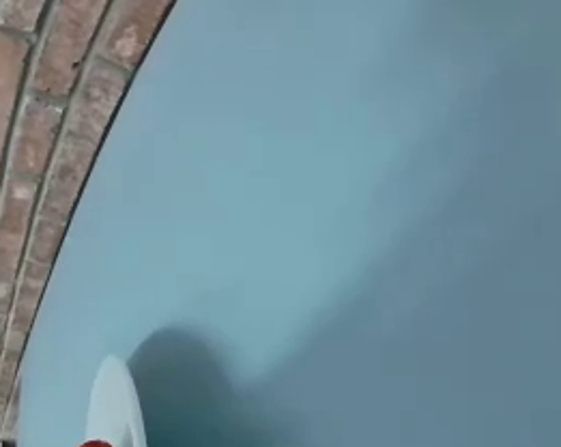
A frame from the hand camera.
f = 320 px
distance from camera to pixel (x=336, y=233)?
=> around 10.1 cm
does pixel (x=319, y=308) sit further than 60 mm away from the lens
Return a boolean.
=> true
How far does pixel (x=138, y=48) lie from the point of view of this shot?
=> around 33.7 cm
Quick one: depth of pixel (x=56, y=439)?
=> around 22.8 cm
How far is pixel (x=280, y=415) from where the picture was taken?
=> around 8.7 cm
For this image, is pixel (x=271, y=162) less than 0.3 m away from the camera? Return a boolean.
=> true
